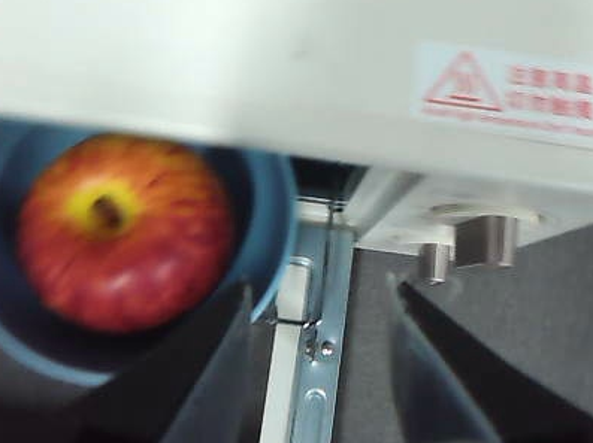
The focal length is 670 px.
Prompt: Is the blue bowl at pixel (6, 151) down or up from the apple, going by the image?
Response: Up.

Prompt: Is the apple to the right of the gripper? (Y/N)
Response: N.

Prompt: Which side of the image would the apple move toward on its way to the blue bowl at pixel (6, 151), the left or the right?
Response: Left.

Prompt: Say the robot moves its gripper 24 centimetres forward in the direction it's pointing. Would the fingertips end up past where they'd be level with the blue bowl at pixel (6, 151)? (Y/N)
Response: Y.

